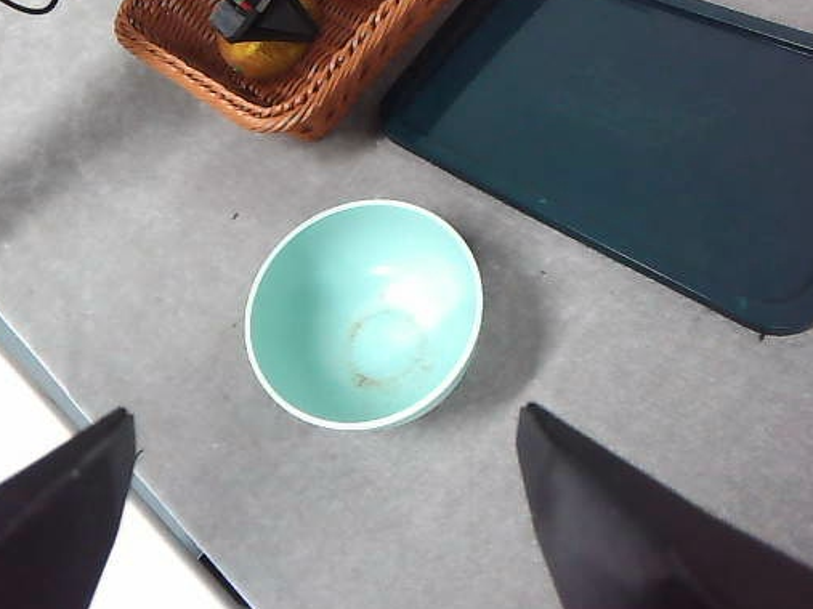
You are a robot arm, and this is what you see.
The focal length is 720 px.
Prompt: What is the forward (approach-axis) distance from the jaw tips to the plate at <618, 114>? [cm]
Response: ~30.5cm

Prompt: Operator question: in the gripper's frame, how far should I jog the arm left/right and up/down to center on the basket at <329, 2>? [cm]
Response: right: 0.3cm, up: 5.4cm

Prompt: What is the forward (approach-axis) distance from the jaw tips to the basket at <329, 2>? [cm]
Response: ~44.2cm

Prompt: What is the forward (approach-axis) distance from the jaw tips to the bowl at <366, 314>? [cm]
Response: ~26.4cm

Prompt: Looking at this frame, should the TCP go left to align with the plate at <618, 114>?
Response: no

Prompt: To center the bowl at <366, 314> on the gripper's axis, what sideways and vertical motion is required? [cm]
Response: right: 2.3cm, down: 10.7cm

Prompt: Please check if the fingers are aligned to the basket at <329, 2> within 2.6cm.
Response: no

